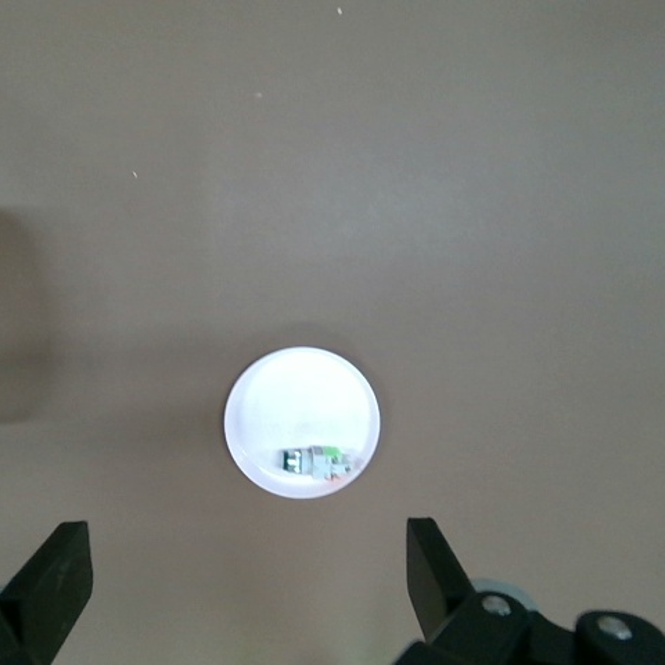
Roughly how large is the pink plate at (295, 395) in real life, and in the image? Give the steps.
True span ≈ 18.5 cm
Edges: (247, 477), (356, 368)
Span in the image = √((356 − 247)² + (477 − 368)²) = 154 px
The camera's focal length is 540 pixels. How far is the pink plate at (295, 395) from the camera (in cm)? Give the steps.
Distance from the camera = focal length × true span / span in the image = 540 × 18.5 / 154 = 64.9 cm
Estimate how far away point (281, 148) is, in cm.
61.2
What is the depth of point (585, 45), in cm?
60.2
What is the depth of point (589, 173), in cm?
62.1
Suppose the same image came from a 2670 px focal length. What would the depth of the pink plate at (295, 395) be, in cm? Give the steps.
Distance from the camera = focal length × true span / span in the image = 2670 × 18.5 / 154 = 320.7 cm
